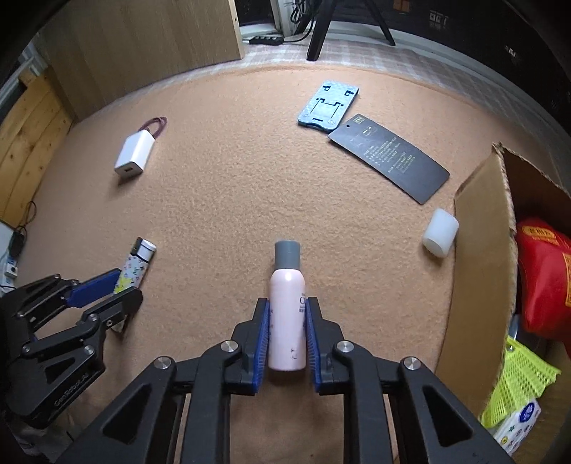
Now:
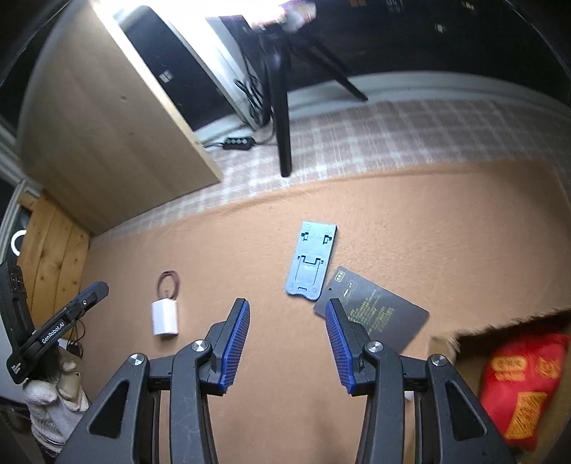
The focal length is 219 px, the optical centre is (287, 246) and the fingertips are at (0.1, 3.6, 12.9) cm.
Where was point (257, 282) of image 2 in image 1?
[264, 114]
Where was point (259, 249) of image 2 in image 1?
[273, 93]
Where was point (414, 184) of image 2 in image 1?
[430, 93]
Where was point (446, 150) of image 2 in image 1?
[459, 91]
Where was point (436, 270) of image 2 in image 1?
[452, 148]
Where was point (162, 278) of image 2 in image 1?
[146, 125]
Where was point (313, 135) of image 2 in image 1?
[342, 47]
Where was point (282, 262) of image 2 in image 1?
[297, 103]
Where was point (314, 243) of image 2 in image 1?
[335, 93]
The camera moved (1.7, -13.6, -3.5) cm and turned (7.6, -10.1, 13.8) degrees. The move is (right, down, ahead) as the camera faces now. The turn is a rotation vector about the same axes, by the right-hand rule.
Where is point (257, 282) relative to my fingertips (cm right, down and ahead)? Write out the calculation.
Match in image 1: (264, 114)
Lens distortion: too large to triangulate
Depth by eye ≈ 23.8 cm
Right of the camera = (x − centre x) × depth ÷ focal length = (257 − 287) × 23.8 ÷ 219 = -3.3 cm
Down from the camera = (y − centre y) × depth ÷ focal length = (282 − 246) × 23.8 ÷ 219 = 3.9 cm
From the fingertips = (right, down, depth) − fingertips = (-3.3, 3.9, 23.8) − (0.1, 3.6, 12.9) = (-3.4, 0.3, 10.9) cm
Between the fingers? no
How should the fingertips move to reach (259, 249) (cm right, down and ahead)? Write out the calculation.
Match in image 1: (273, 93)
Lens distortion: too large to triangulate
Depth by eye ≈ 25.2 cm
Right of the camera = (x − centre x) × depth ÷ focal length = (259 − 287) × 25.2 ÷ 219 = -3.2 cm
Down from the camera = (y − centre y) × depth ÷ focal length = (249 − 246) × 25.2 ÷ 219 = 0.3 cm
From the fingertips = (right, down, depth) − fingertips = (-3.2, 0.3, 25.2) − (0.1, 3.6, 12.9) = (-3.3, -3.3, 12.3) cm
Between the fingers? no
